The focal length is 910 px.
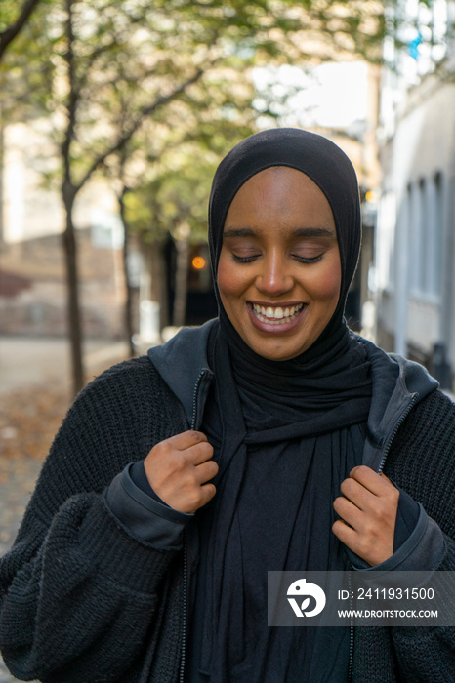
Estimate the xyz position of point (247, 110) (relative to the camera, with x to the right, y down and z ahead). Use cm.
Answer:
(27, -312, 1228)

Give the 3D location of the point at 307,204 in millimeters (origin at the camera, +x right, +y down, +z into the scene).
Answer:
(157, -271, 1795)

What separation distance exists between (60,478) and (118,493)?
0.81 feet

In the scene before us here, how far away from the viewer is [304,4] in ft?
28.1

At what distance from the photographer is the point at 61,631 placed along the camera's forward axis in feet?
5.71

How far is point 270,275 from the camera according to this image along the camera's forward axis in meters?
1.79

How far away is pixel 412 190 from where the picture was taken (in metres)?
18.2

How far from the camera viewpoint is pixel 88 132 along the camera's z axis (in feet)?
56.4

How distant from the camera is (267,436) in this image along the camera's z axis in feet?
6.10

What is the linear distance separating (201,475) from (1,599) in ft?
1.76

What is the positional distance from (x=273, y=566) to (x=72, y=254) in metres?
9.42

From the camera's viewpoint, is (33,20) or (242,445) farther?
(33,20)

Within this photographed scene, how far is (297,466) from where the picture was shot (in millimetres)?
1867

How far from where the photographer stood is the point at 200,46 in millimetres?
11297

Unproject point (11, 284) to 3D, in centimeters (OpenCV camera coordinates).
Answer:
(-614, -162, 2581)

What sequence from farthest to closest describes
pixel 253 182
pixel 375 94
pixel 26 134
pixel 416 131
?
1. pixel 375 94
2. pixel 26 134
3. pixel 416 131
4. pixel 253 182

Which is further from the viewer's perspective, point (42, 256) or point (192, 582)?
point (42, 256)

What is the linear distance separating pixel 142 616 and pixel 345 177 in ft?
3.18

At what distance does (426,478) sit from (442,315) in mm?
11942

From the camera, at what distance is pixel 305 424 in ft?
6.12

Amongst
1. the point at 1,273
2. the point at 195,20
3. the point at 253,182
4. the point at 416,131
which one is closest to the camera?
the point at 253,182

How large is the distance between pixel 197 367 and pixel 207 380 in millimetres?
46
